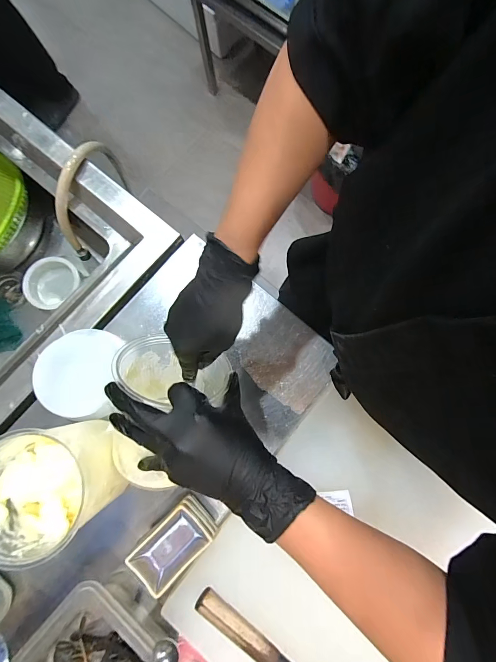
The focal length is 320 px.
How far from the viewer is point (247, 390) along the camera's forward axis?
18.81 inches

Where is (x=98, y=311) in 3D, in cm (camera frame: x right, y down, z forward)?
(-22.1, -3.1, 50.2)

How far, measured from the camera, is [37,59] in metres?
1.403

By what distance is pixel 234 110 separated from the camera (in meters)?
1.506

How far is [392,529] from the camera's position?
1.201 feet

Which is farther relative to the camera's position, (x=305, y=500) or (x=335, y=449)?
(x=335, y=449)

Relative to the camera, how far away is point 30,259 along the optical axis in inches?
34.69

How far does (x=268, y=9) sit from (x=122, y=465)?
1.309 metres

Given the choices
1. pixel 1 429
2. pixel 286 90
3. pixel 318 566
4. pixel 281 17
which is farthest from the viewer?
pixel 281 17

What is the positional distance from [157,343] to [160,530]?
0.753ft

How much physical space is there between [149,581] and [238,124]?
65.81 inches

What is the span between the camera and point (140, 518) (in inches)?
18.45

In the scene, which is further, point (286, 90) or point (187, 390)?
point (187, 390)

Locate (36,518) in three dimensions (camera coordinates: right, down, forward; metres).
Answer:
(-0.235, 0.210, 0.392)

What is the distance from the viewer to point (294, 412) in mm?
464

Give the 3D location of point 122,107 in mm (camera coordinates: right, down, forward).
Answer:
(-627, -1134, 1657)

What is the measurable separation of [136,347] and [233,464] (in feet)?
0.600

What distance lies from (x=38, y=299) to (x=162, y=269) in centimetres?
46.5

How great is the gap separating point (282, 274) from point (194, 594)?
0.601m

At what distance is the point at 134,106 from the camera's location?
5.412 feet

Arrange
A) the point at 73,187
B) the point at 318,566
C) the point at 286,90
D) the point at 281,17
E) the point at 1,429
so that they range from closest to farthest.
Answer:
the point at 286,90 → the point at 318,566 → the point at 1,429 → the point at 73,187 → the point at 281,17

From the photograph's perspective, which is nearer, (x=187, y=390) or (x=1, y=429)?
(x=187, y=390)

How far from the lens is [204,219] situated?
1.479 m
